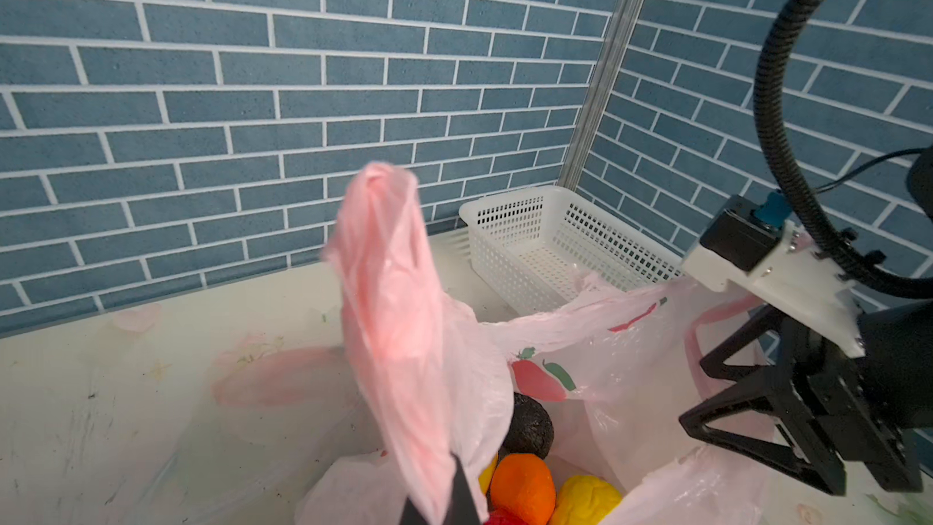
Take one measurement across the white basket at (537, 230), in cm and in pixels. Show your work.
True size ≈ 28.7 cm
Edge pixels: (472, 264), (630, 226)
Apparent size = √((630 - 472)² + (264 - 226)²) = 163 px
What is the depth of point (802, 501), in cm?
43.9
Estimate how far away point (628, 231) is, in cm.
66.9
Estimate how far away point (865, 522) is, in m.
0.431
